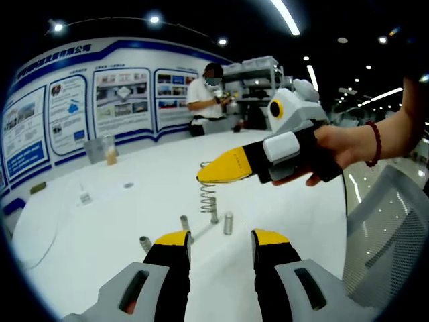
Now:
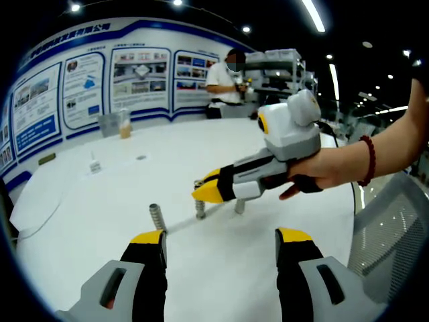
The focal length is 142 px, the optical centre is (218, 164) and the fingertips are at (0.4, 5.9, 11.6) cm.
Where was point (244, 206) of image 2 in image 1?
[231, 226]
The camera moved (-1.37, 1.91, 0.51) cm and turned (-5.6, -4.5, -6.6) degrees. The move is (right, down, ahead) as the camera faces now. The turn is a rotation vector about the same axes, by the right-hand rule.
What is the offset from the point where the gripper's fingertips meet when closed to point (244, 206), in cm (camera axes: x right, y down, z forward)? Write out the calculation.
Same point in image 1: (231, 226)
Lens distortion: small
With the camera's turn undone = (231, 226) rotated by (5.6, 4.5, 6.6) degrees = (235, 212)
Shift in x = 235 - 244 = -9 px, too small to triangulate
Depth ≈ 24.4 cm
Right of the camera ≈ 4.6 cm
Down from the camera ≈ 7.6 cm
From the fingertips = (right, down, depth) - fingertips = (4.6, 7.6, 24.4) - (0.4, 5.9, 11.6) = (4.2, 1.7, 12.8) cm
Is that point where the fingertips would close? no
